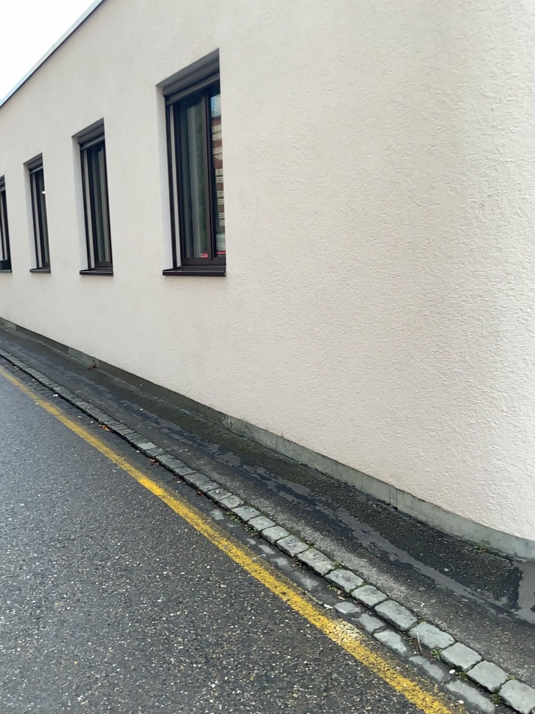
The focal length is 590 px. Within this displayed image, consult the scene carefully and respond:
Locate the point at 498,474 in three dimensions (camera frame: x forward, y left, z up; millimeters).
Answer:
(3025, -1186, -637)

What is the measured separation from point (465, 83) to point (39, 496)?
3395mm

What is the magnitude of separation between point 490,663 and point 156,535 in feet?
5.99

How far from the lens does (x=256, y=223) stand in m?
4.43

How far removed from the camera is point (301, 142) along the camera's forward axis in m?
3.89

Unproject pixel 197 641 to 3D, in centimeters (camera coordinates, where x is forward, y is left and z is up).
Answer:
(244, 28, -120)

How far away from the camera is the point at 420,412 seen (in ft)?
10.9

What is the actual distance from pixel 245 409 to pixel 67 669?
2694 mm

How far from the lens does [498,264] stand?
114 inches

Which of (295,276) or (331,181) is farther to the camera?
(295,276)

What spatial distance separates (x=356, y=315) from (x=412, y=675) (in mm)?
1993

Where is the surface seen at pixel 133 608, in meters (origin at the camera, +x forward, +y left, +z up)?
(2.65, 0.59, -1.16)

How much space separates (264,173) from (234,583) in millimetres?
2783

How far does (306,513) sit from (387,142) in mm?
2200

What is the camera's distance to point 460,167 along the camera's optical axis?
296cm

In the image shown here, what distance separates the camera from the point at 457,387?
3141 mm

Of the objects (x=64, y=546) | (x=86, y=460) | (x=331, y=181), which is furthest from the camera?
(x=86, y=460)

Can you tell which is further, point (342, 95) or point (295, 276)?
point (295, 276)

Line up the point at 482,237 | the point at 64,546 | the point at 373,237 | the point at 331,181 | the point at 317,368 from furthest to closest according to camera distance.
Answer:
the point at 317,368 → the point at 331,181 → the point at 373,237 → the point at 64,546 → the point at 482,237

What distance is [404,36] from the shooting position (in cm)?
312

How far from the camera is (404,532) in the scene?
10.9ft

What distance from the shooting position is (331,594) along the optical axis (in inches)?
111

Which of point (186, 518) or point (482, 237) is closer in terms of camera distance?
point (482, 237)
